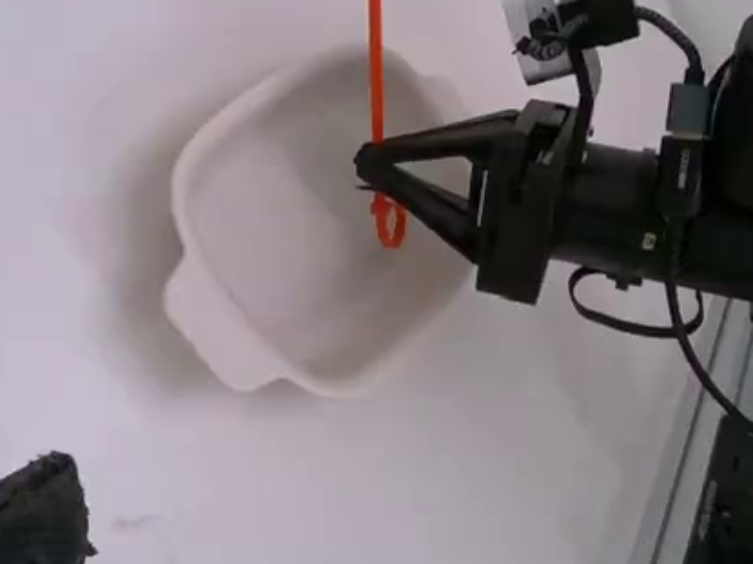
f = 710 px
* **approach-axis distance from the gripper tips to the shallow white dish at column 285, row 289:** 24.0 cm
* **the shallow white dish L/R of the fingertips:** left
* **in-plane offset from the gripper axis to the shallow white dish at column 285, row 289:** 7.2 cm left and 11.2 cm down
